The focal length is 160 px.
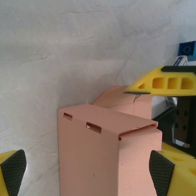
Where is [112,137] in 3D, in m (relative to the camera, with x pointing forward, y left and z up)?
(0.106, -0.010, -0.026)

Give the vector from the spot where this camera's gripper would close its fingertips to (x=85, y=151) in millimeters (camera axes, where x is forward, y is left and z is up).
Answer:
(45, 5, -11)

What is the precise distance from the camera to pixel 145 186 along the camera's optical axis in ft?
0.396

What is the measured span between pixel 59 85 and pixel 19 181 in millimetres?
114

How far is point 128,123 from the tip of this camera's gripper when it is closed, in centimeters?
4.5

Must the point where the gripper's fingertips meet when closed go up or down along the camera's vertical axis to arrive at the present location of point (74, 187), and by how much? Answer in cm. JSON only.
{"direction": "down", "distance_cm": 5.7}

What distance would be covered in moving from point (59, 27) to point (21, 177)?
0.152 m

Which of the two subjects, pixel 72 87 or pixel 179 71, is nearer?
pixel 179 71

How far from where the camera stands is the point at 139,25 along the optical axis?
0.268m

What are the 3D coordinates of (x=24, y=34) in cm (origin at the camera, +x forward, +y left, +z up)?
(15.1, 7.2, 6.2)

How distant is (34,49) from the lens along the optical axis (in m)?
0.159

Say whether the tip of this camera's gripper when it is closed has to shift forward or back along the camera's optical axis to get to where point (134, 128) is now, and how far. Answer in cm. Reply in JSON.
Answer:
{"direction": "forward", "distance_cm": 2.1}

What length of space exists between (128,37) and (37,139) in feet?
0.650

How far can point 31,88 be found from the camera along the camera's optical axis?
160mm

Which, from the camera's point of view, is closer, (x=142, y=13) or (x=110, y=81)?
(x=110, y=81)

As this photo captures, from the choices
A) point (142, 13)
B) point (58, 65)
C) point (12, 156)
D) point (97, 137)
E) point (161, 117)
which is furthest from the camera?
point (161, 117)

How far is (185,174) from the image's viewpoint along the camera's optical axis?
0.216 ft

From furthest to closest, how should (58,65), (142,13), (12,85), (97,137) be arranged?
1. (142,13)
2. (58,65)
3. (12,85)
4. (97,137)

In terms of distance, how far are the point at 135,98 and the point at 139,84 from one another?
0.275 ft

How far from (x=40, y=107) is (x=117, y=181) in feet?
0.351

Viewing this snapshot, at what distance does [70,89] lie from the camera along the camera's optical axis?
191 mm

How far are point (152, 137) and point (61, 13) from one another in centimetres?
15.6

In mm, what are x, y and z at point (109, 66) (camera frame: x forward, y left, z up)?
(231, -16, 45)

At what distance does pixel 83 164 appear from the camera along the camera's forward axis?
0.466ft

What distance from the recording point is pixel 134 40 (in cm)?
26.2

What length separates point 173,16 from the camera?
0.340 meters

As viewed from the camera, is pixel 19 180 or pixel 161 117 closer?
pixel 19 180
